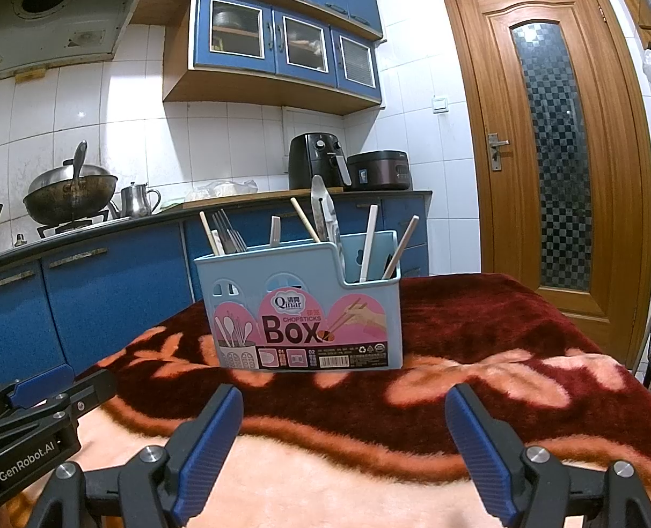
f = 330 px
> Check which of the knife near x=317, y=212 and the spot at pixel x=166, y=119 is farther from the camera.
the spot at pixel x=166, y=119
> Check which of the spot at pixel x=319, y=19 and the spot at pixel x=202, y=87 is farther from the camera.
the spot at pixel x=319, y=19
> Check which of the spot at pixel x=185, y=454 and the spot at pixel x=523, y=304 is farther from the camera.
the spot at pixel x=523, y=304
